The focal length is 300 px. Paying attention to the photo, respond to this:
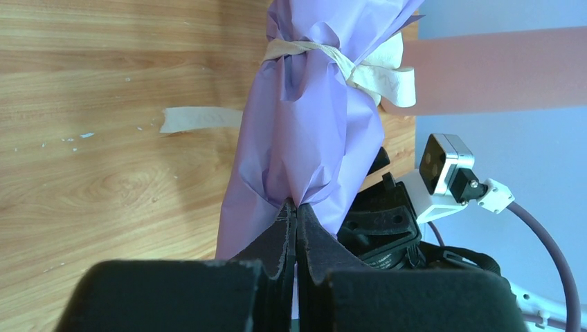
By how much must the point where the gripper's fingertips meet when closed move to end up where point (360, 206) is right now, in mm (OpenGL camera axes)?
(57, -16, -119)

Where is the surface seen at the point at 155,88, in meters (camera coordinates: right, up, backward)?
(-0.123, 0.070, -0.256)

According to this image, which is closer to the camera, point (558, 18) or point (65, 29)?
point (65, 29)

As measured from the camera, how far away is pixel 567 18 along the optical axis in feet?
1.548

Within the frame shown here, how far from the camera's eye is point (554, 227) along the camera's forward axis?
1.809 feet

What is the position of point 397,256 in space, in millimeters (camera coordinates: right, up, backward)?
(77, -69, -234)

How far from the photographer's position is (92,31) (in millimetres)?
219

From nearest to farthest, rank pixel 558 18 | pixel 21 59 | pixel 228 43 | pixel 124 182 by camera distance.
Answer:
pixel 21 59 < pixel 124 182 < pixel 228 43 < pixel 558 18

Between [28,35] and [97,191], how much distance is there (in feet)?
0.377

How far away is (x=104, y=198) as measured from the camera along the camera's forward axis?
0.787 feet

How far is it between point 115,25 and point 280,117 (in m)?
0.176

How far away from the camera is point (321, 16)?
170 millimetres

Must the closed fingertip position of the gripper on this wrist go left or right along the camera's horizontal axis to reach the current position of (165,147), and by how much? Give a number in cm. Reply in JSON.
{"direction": "left", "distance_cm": 11.9}

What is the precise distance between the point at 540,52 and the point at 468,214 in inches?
15.75

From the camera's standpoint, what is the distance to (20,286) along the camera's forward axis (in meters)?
0.210

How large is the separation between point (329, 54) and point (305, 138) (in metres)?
0.058

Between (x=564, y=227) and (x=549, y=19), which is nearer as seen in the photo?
(x=549, y=19)

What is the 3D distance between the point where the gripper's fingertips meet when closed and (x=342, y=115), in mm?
51

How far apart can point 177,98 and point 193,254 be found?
15.5 centimetres

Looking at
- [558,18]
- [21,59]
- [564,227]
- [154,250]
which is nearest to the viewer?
[21,59]

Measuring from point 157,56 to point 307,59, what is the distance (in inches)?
6.23

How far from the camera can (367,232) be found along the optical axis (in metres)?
0.217

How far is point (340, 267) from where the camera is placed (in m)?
0.072

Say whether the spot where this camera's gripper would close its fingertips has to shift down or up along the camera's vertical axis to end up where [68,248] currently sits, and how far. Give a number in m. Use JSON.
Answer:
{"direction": "down", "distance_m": 0.044}

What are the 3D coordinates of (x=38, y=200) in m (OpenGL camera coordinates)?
(-0.185, -0.023, -0.210)

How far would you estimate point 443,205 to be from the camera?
0.757 ft
